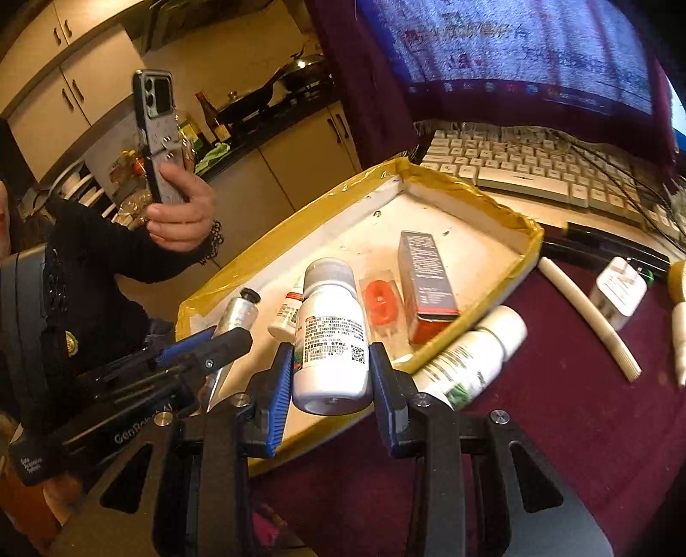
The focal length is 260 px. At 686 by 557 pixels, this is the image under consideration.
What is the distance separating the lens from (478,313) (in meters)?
0.140

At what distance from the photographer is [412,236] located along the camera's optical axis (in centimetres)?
19.9

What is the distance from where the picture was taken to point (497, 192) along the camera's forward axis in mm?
230

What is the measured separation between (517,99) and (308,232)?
29.6cm

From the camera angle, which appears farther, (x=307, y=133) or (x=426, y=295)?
(x=307, y=133)

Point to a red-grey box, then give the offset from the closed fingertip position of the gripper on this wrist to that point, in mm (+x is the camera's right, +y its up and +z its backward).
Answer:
[427,283], offset (60, 36, -32)

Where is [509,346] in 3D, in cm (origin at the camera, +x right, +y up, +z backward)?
(10.3, -3.7, -12.5)

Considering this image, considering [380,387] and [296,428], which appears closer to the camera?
[380,387]

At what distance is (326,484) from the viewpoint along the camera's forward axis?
133 millimetres

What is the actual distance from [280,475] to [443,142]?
389 millimetres

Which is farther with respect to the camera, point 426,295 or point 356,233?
point 356,233

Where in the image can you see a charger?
(618, 291)

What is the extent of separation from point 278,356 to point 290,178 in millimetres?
995

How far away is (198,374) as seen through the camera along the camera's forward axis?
0.391 feet

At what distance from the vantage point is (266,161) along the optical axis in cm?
89.7

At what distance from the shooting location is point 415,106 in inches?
11.17

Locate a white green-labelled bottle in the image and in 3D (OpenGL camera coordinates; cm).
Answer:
[472,360], at (7.6, -4.2, -12.3)

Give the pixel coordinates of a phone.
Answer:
(157, 137)

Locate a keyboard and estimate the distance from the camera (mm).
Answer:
[536,172], 198 mm

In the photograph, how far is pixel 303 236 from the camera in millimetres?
274

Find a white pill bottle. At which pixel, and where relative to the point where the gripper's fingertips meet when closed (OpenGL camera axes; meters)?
(331, 330), offset (-0.001, 0.017, 0.022)

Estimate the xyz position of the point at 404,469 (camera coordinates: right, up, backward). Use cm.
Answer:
(4.4, -11.1, -12.4)

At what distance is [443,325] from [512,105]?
280mm
